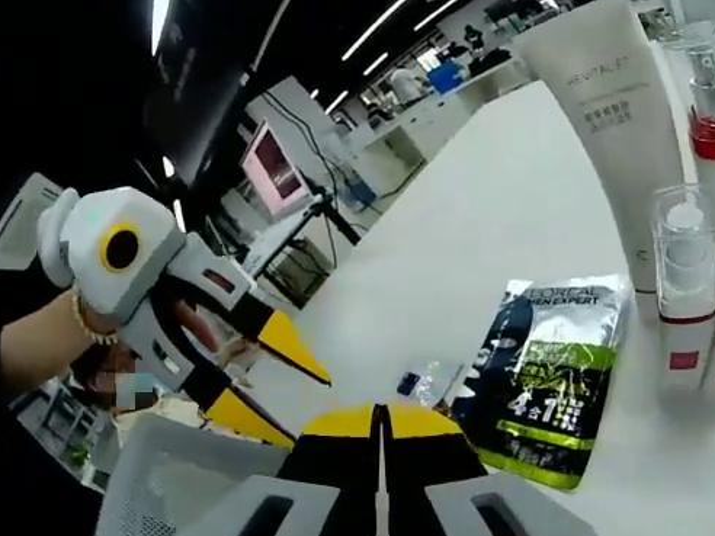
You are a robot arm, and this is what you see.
Q1. What distance is pixel x=592, y=336 from the camera at? (Unit: millimetres) Roughly is fine. Return JSON.
A1. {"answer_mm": 161}

Q2. How much further away from here is pixel x=285, y=86 than pixel x=358, y=252? (Unit: millimetres) Roughly is fine. Return JSON.
A2. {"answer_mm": 3566}

Q3. What depth does the camera see pixel x=481, y=135 at? (Unit: millimetres) Roughly is fine. Return JSON.
A3. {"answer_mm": 693}

Q4. How far into the scene is pixel x=147, y=237, counting from the camera? (Unit: millimetres) Roughly is fine. Return JSON.
A4. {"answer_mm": 148}

